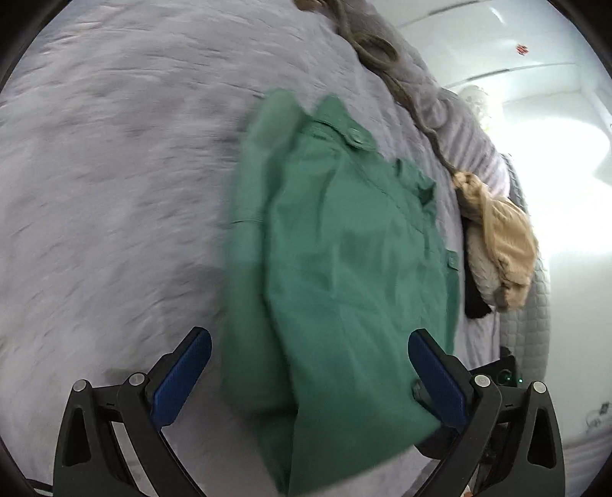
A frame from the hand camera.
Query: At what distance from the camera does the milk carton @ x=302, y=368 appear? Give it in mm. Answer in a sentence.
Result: I can't see the milk carton here.
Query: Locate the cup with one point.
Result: I'd need a view that shows the cup, and this one doesn't.
